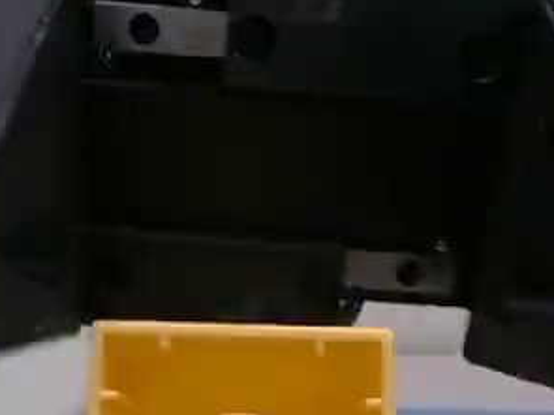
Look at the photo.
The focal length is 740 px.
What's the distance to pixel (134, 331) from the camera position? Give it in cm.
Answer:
7.4 cm
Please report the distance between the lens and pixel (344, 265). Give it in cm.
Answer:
14.8 cm
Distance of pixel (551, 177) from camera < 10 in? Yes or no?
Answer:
Yes
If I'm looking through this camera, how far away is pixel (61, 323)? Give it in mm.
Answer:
123 mm
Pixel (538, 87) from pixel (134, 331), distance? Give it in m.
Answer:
0.083 m
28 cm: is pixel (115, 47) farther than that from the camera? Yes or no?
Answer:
No
